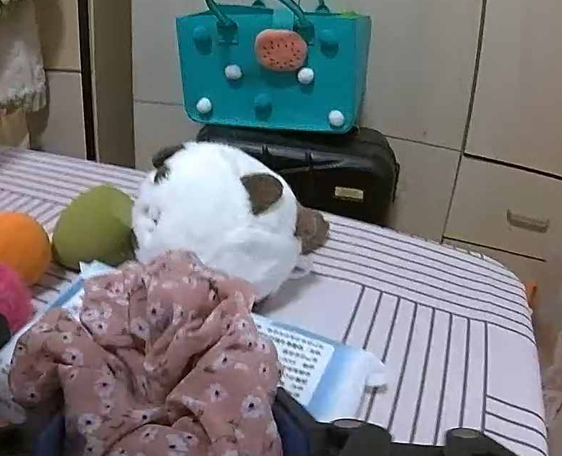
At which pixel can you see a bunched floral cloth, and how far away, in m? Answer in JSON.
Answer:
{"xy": [169, 401], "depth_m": 0.120}

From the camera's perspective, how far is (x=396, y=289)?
11.54 inches

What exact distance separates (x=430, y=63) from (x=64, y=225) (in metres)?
0.885

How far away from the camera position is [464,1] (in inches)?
35.81

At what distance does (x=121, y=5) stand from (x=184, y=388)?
133.0cm

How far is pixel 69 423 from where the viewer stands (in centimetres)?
10.8

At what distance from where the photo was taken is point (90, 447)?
0.104 m

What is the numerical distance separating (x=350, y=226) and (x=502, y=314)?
0.116m

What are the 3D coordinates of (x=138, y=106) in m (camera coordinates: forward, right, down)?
(1.126, -0.302, -0.271)

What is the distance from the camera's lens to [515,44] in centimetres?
92.1

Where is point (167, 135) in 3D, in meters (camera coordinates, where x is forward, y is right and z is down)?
(1.143, -0.242, -0.204)

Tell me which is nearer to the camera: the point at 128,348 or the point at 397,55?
the point at 128,348

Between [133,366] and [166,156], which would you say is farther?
[166,156]

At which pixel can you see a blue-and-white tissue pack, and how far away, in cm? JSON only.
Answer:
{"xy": [309, 366], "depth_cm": 19.2}

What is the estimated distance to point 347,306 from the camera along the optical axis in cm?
27.2

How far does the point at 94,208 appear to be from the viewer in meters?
0.256

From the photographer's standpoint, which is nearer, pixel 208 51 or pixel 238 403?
pixel 238 403

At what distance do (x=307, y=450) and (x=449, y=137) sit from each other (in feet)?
3.330

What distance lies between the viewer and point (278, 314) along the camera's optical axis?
0.849 feet
